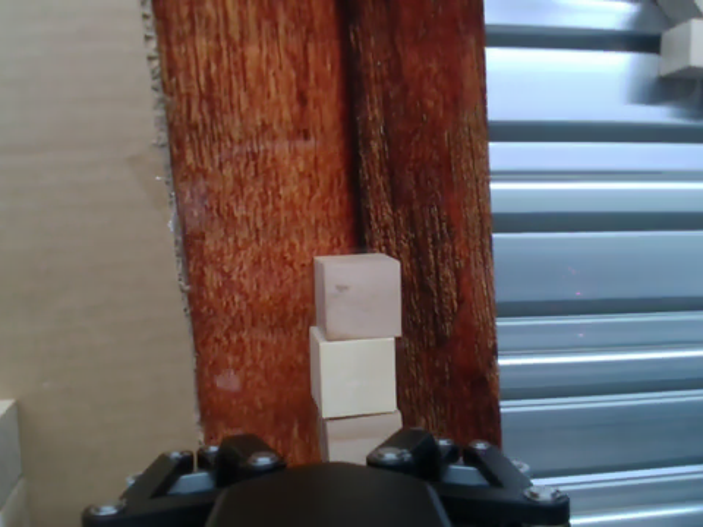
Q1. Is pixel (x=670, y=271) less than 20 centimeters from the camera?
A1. nope

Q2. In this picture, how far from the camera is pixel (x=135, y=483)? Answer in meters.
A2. approximately 0.146 meters

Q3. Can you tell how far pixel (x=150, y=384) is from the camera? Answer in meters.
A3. approximately 0.265 meters

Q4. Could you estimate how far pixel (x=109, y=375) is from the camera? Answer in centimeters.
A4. approximately 26.0 centimeters

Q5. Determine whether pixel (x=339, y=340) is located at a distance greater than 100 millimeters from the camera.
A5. yep

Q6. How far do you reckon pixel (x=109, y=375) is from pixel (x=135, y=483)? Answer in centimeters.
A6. approximately 12.4 centimeters

